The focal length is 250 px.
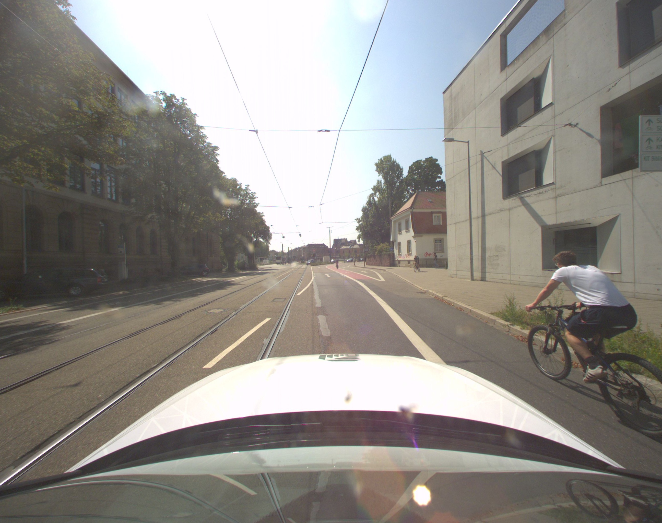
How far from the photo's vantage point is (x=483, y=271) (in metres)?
14.7

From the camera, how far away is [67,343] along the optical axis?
4782 millimetres

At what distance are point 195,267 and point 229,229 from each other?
11.4m

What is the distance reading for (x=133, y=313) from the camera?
296 inches

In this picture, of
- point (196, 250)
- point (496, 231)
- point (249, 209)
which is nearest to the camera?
point (496, 231)

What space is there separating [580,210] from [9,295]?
24901mm

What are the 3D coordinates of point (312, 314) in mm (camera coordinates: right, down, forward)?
(-622, 1465, 6718)

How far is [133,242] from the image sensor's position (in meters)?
25.1

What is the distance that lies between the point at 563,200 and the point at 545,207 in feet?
2.62

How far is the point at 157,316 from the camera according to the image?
7048 millimetres

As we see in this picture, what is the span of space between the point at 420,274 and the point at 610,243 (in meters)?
13.5

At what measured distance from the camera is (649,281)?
7.44m

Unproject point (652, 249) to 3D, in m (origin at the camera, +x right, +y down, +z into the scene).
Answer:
(9.40, -0.32, 7.35)

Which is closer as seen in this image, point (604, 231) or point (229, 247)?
point (604, 231)

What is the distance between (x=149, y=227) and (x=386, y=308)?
30381 millimetres

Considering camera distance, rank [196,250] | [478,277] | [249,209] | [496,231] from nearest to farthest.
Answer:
[496,231]
[478,277]
[249,209]
[196,250]

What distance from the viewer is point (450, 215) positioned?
17999 mm

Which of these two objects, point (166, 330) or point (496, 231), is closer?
point (166, 330)

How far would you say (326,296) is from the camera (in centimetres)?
1004

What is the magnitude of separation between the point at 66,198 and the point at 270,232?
110 ft

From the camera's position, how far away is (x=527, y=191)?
1158 cm

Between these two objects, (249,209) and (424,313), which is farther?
(249,209)

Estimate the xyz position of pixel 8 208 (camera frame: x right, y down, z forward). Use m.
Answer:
(-19.52, -3.04, 14.77)
